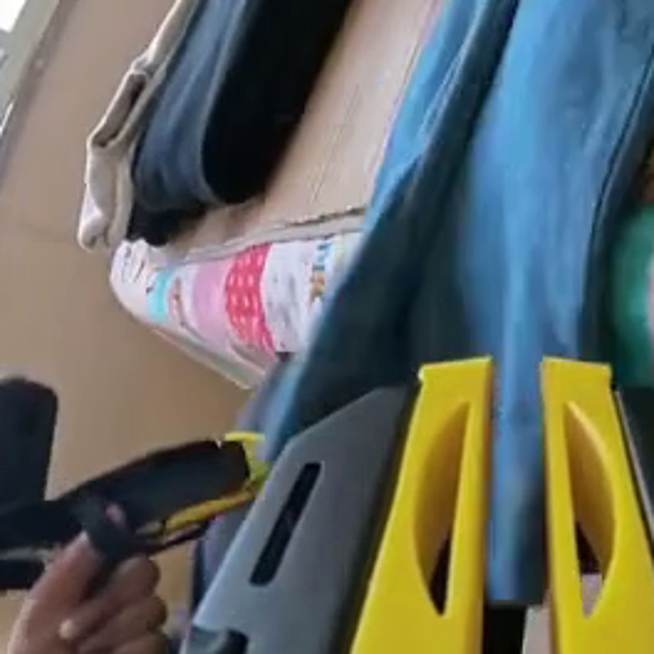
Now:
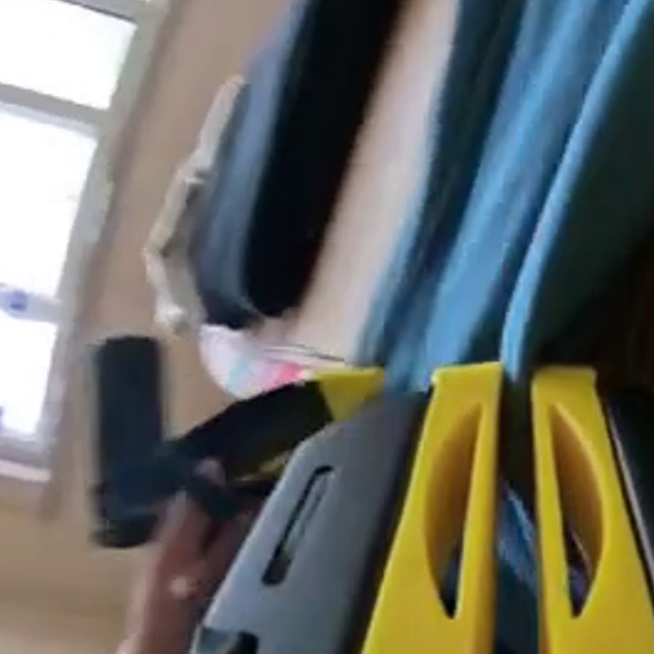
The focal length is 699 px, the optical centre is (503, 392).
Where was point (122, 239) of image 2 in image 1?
[19, 162]
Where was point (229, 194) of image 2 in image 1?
[184, 83]
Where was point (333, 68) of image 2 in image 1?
out of view
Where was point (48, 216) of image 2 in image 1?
out of view
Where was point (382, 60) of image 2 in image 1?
out of view
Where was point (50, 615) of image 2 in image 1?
out of view
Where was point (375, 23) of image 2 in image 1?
out of view
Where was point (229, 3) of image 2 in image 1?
out of view
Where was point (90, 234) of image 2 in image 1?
out of view
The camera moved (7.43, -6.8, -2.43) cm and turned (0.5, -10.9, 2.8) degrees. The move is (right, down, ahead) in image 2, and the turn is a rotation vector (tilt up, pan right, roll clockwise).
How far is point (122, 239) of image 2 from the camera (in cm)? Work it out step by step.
Match in image 1: (19, 162)
Lens distortion: too large to triangulate
Estimated depth ≈ 147.0 cm
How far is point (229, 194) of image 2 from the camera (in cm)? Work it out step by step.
Match in image 1: (184, 83)
Lens distortion: too large to triangulate
Estimated depth ≈ 60.5 cm
